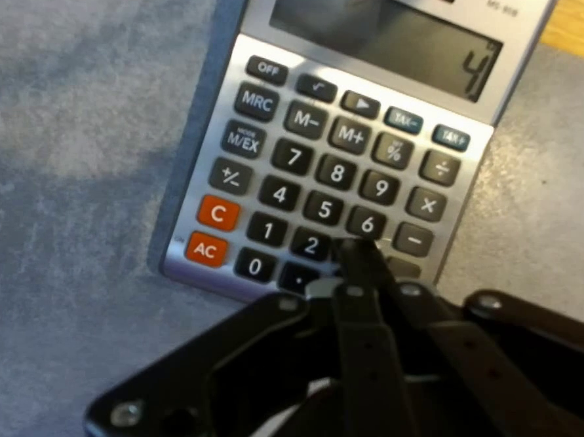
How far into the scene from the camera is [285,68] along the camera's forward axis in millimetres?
172

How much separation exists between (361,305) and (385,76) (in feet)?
0.312

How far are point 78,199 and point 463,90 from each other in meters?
0.151

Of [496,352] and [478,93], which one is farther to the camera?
[478,93]

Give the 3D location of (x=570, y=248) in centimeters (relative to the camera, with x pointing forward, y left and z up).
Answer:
(20.9, -11.7, -1.3)

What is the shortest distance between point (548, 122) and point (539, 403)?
15.8 cm

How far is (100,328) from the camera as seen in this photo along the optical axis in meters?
0.185

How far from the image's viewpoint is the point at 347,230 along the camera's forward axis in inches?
7.15

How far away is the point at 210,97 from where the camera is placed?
18.6 cm

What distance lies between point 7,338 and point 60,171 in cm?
6.8

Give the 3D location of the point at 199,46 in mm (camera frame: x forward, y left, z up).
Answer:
(184, 36, 67)

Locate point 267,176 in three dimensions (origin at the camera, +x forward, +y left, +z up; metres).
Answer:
(0.175, 0.009, 0.015)

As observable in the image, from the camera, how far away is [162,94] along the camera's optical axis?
0.183 m

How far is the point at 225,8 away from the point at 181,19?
1.7 cm

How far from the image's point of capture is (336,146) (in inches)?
6.98

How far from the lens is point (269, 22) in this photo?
171 mm

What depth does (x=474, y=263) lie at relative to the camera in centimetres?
20.4

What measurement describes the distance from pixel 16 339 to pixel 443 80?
0.622 ft

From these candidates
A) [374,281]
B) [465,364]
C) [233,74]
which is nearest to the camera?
[465,364]

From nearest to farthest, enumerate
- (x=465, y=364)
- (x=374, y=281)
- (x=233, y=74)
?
(x=465, y=364)
(x=374, y=281)
(x=233, y=74)

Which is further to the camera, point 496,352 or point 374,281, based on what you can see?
point 374,281

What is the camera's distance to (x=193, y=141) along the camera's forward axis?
18.6 cm

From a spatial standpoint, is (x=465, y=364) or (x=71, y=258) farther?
(x=71, y=258)
